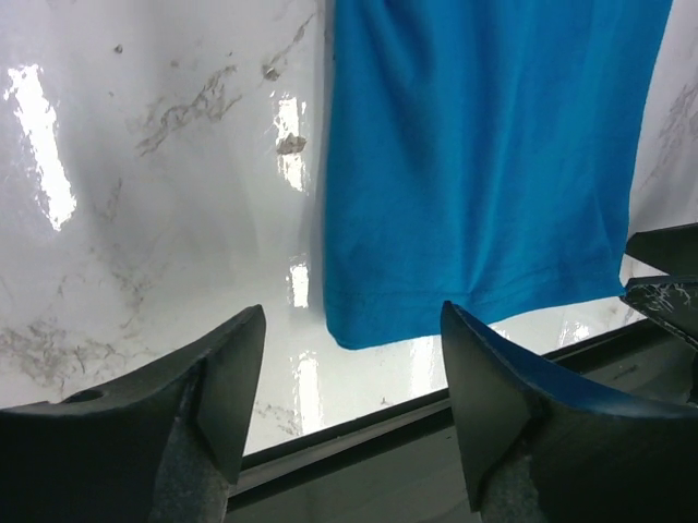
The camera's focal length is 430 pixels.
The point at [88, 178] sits 13.1 cm from the camera.
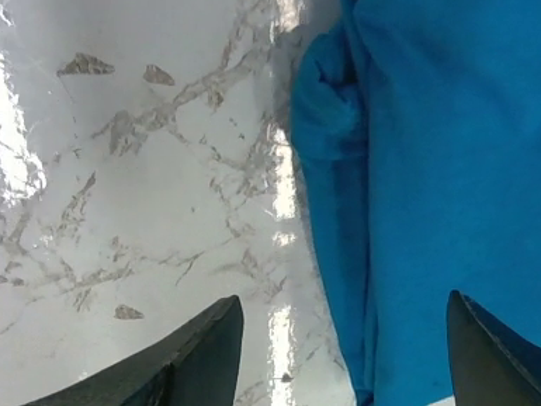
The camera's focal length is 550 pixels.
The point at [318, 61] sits 17.2 cm from the camera.
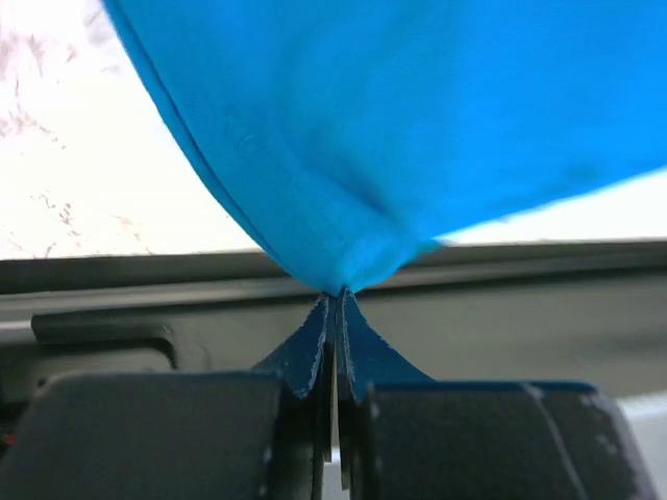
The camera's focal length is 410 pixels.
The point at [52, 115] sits 12.8 cm from the camera.
